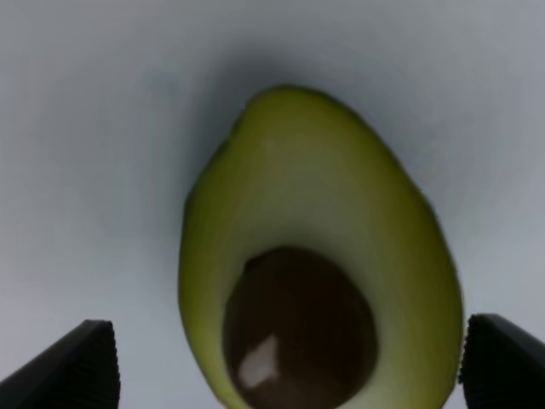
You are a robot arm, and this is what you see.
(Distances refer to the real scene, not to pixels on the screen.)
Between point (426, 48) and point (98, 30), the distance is 3 inches.
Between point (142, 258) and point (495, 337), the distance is 4 inches.
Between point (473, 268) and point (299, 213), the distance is 3 inches.
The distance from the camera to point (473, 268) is 7 inches.
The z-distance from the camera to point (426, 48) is 5 inches.
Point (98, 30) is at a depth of 4 inches.
